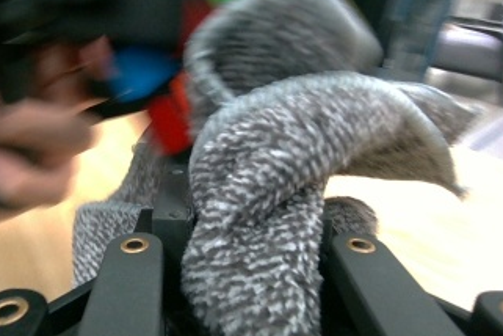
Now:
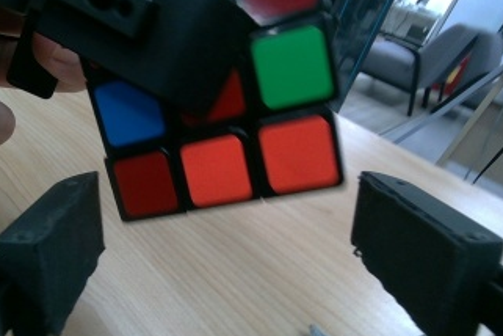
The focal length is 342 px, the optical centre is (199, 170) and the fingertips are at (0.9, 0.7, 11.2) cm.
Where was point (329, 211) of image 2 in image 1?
[405, 235]
